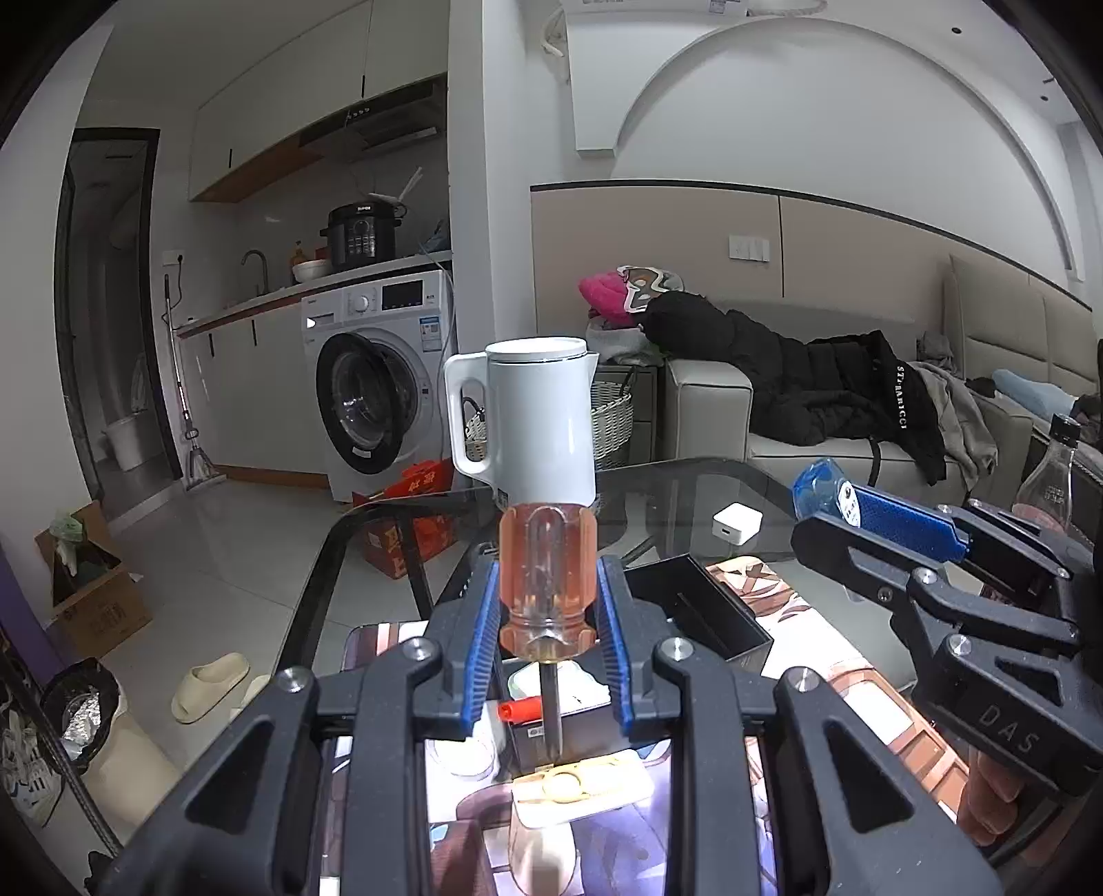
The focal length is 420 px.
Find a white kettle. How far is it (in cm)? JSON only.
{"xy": [538, 458], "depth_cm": 53.5}
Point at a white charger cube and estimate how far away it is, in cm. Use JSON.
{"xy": [737, 524], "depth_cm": 46.8}
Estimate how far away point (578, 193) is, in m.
1.482
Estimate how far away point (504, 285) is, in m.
1.286
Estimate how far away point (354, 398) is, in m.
1.387
